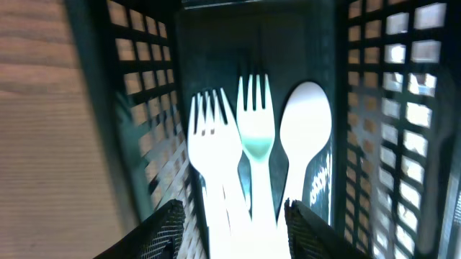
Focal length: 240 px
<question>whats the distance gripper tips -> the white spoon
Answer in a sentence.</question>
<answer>The distance separating the white spoon from the fingertips is 9.3 cm.</answer>
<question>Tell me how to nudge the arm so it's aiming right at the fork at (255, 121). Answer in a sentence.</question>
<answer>To point right at the fork at (255, 121), I need to shift 1.6 cm to the right and 0.7 cm up.</answer>
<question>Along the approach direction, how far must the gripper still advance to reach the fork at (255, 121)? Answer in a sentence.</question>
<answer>The approach-axis offset between the TCP and the fork at (255, 121) is 7.7 cm.</answer>
